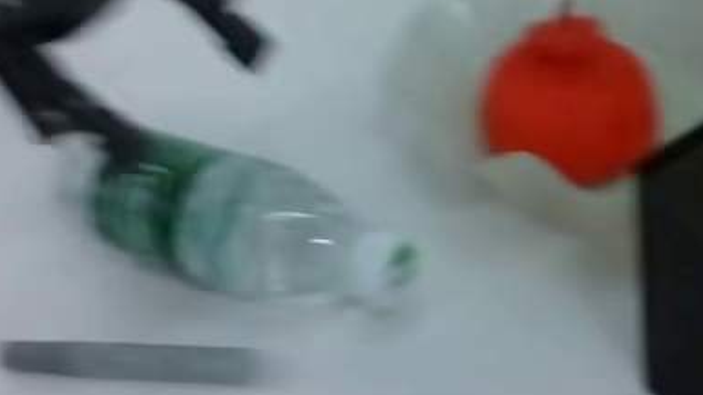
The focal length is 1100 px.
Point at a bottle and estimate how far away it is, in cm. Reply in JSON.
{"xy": [234, 222], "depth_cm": 46.9}
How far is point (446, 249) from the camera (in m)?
0.51
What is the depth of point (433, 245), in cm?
51.5
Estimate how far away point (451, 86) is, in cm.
56.4
